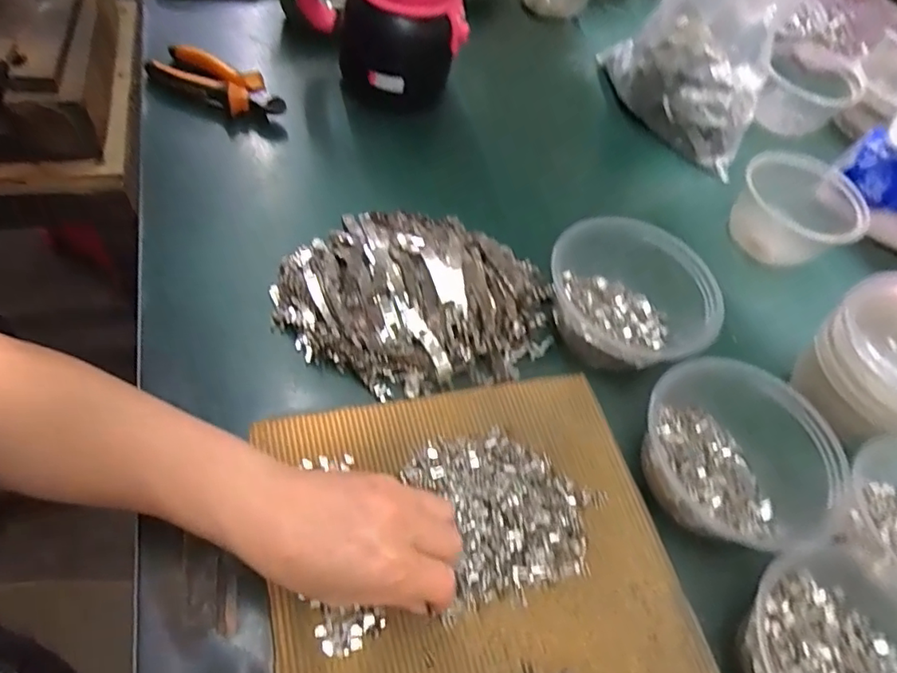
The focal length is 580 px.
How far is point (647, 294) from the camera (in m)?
0.434
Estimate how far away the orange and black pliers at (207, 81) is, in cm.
58.2
